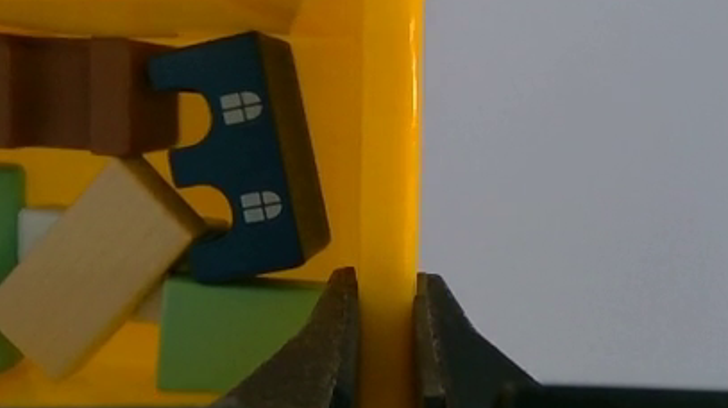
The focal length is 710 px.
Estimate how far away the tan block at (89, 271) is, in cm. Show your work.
Actual size ≈ 5.4 cm
Opposite edges: (18, 348), (169, 187)
Size in pixels = √((169 - 18)² + (348 - 187)²) = 221 px
Depth = focal length · actual size / size in pixels = 710 · 5.4 / 221 = 17.3 cm
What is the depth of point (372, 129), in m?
0.12
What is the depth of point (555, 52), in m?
0.55
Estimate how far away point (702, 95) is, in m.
0.50
